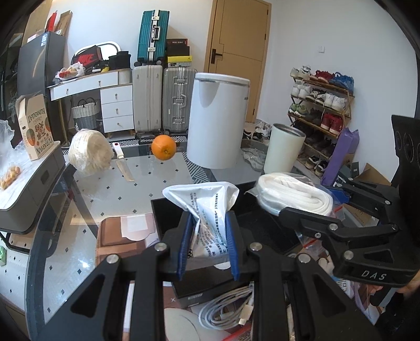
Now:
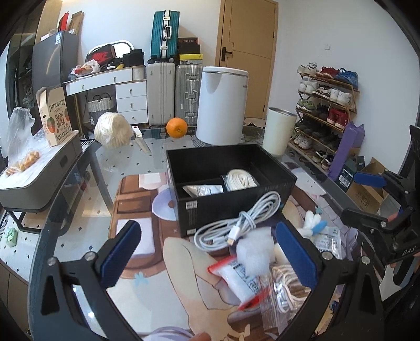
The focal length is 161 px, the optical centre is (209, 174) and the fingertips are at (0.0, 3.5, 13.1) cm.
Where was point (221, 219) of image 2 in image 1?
[229, 290]
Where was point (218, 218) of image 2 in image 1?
[226, 288]
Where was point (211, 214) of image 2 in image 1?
[216, 283]
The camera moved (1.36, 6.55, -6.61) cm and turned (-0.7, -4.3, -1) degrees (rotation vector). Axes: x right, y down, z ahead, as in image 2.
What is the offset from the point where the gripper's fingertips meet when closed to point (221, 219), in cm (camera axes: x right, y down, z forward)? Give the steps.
In image 1: (229, 290)
Lens distortion: too large to triangulate
Depth by eye ≈ 20.7 cm
Right of the camera ≈ 1.7 cm
Down from the camera ≈ 6.0 cm
From the fingertips = (right, down, depth) - fingertips = (1.7, 6.0, 20.7) - (0.0, 3.5, 13.1) = (1.7, 2.5, 7.6) cm
Between the fingers? no
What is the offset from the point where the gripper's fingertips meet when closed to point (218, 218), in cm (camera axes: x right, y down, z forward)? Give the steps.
In image 1: (226, 288)
Lens distortion: too large to triangulate
Depth by eye ≈ 20.4 cm
Right of the camera ≈ 1.3 cm
Down from the camera ≈ 5.8 cm
From the fingertips = (right, down, depth) - fingertips = (1.3, 5.8, 20.4) - (0.0, 3.5, 13.1) = (1.3, 2.3, 7.3) cm
Between the fingers? no
